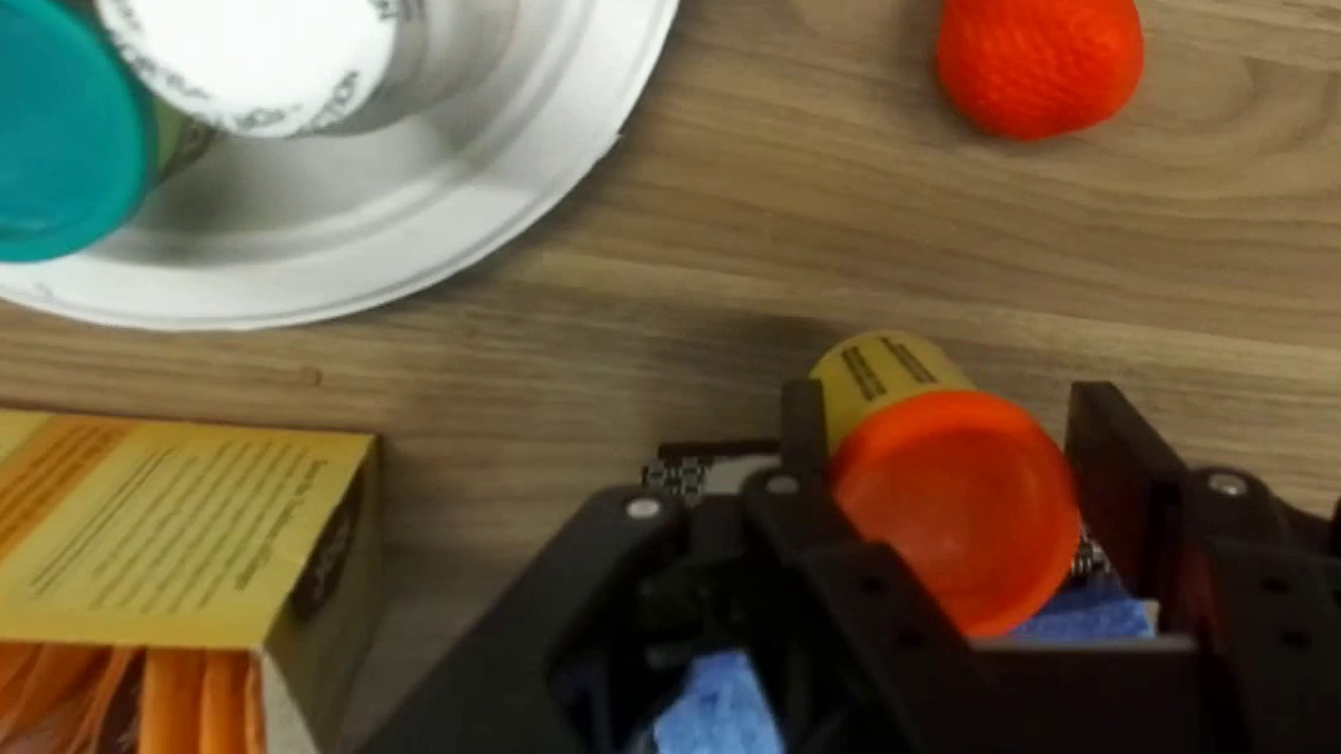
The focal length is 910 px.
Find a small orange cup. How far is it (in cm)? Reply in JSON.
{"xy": [961, 507], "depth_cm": 16.5}
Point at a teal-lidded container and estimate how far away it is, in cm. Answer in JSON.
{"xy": [56, 127], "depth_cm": 15.8}
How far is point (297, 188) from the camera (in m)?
0.21
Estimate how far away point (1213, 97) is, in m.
0.24
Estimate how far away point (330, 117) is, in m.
0.13
